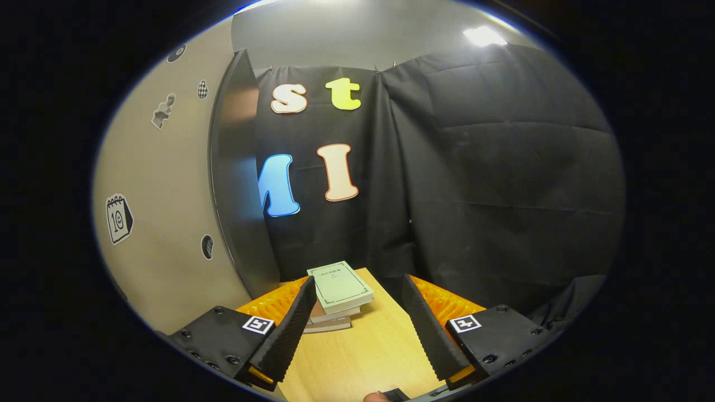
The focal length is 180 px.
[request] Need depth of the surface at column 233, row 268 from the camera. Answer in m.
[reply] ~0.26 metres.
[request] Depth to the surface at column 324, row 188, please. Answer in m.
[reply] ~0.76 metres.
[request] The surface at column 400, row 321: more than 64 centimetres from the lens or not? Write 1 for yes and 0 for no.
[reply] 0
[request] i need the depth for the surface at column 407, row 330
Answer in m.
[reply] ~0.36 metres.
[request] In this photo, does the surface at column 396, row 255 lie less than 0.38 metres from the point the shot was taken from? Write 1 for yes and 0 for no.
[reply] 0
